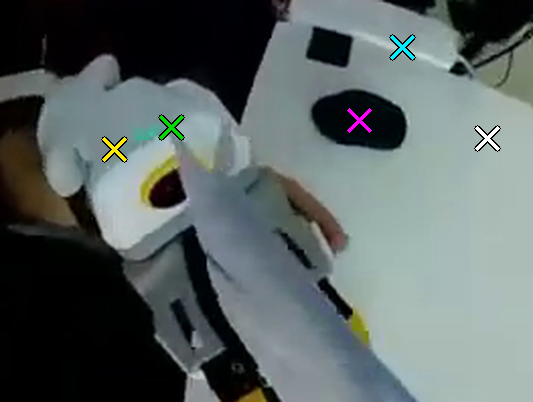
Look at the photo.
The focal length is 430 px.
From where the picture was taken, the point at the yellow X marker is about 156 millimeters away.
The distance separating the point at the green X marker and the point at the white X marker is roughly 443 millimeters.
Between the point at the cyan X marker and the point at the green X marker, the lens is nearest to the point at the green X marker.
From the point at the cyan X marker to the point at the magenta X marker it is 141 millimeters.
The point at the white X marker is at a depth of 476 millimeters.
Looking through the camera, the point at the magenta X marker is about 446 millimeters away.
